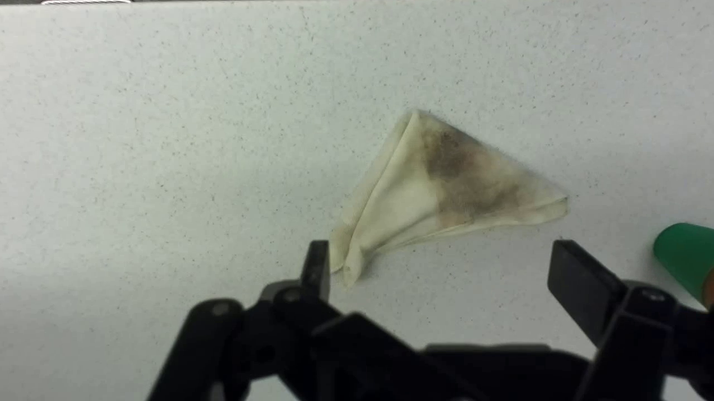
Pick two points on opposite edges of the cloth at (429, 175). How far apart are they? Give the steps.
Physical span ~ 13.5 cm
Opposite edges: (409, 113), (449, 235)
Span in pixels = sqrt((449 - 409)**2 + (235 - 113)**2) = 128 px
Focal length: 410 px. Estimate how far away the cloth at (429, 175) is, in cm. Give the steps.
Distance = focal length * physical span / span in pixels = 410 * 13.5 / 128 = 43.2 cm
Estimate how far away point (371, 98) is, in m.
0.388
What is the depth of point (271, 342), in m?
0.114
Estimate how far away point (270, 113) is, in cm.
39.0
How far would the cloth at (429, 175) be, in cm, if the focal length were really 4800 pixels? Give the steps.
Distance = focal length * physical span / span in pixels = 4800 * 13.5 / 128 = 506.2 cm
